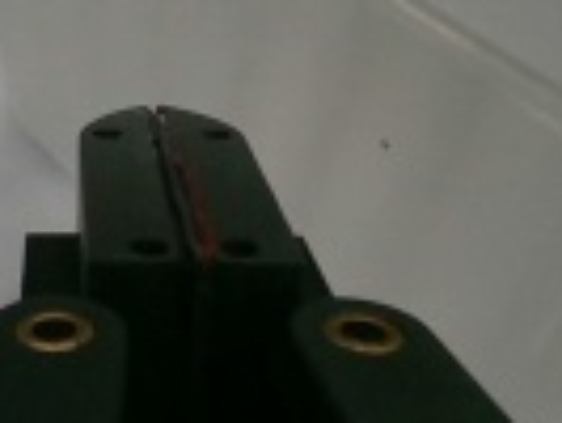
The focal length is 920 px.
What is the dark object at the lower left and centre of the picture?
A black robot gripper
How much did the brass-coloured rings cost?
The photo doesn't show what the rings cost, so I can't tell.
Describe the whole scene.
A black gripper with its two jaws close together reaches up from the bottom of the view, with a thin reddish strip along the seam and a brass-coloured ring on each side. Behind it is a plain pale grey surface with a small dark speck and a faint raised line or edge at the upper right. The picture is dim and a little blurry.
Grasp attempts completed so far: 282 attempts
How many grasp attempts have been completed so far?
So far, 282 grasp attempts have been completed.
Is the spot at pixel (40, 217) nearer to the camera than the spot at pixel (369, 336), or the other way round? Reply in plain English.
Closer: the spot at pixel (369, 336)
